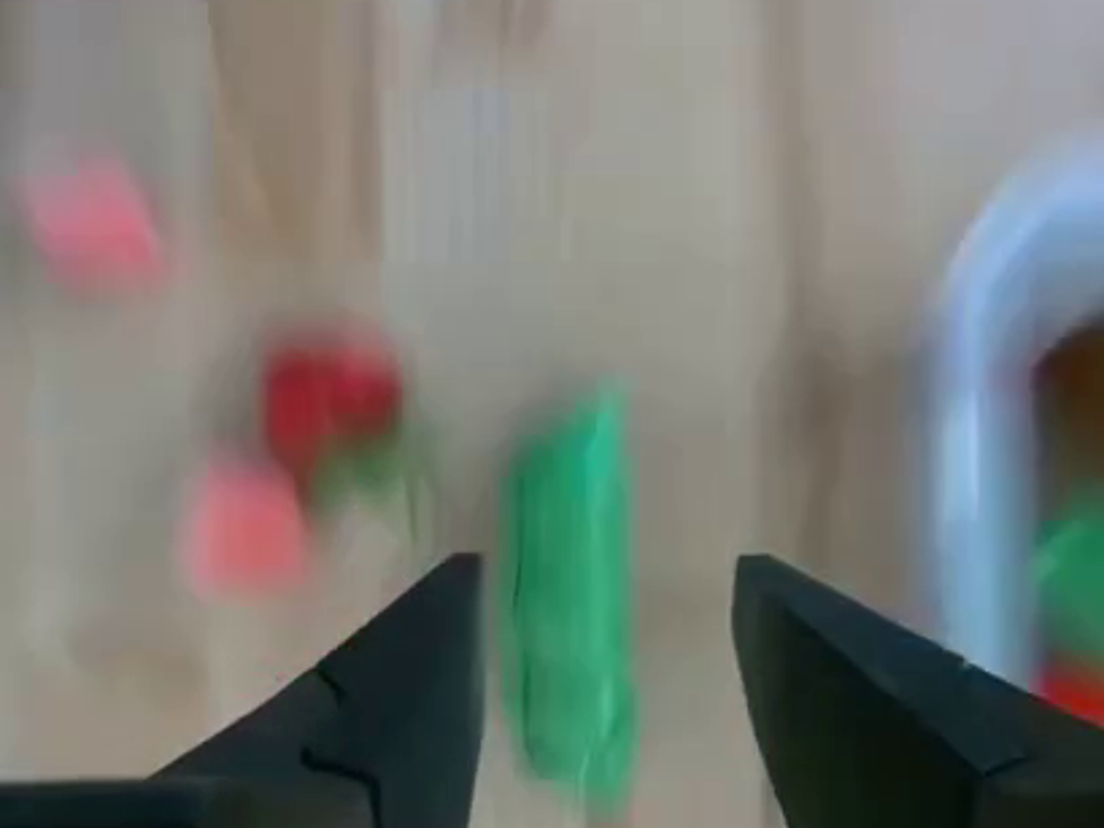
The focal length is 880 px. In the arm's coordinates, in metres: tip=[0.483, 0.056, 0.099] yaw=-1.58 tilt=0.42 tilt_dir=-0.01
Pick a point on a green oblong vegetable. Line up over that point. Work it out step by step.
Green oblong vegetable: pixel (568, 594)
Going straight down, the gripper lands at: (599, 557)
Offset right in the image: about -0.007 m
Offset up in the image: about -0.008 m
Image right, in the arm's axes = (cos(yaw), sin(yaw)) = (cos(-1.58), sin(-1.58)) = (-0.009, -1.000)
Image up, in the arm's axes = (-sin(yaw), cos(yaw)) = (1.000, -0.009)
Move = offset right * image right + offset up * image up = -0.007 * (-0.009, -1.000) + (-0.008) * (1.000, -0.009) = (-0.008, 0.007) m
New position = tip + move = (0.483, 0.056) + (-0.008, 0.007) = (0.475, 0.063) m
Length of the move = sqrt((-0.008)^2 + 0.007^2) = 0.011 m
Lined up to begin with (within 0.02 m)? 0.011 < 0.02, so yes
